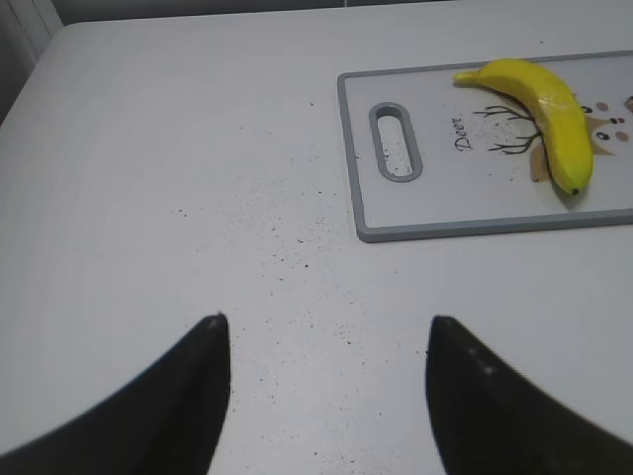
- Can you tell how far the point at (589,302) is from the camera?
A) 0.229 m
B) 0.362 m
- B) 0.362 m
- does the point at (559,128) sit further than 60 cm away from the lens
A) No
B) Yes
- A) No
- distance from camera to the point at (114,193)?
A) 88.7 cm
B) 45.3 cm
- B) 45.3 cm
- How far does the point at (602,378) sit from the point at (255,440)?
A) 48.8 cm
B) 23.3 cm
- B) 23.3 cm
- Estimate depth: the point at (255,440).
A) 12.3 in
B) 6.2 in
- A) 12.3 in
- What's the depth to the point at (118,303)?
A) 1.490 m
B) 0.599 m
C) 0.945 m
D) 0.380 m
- D) 0.380 m
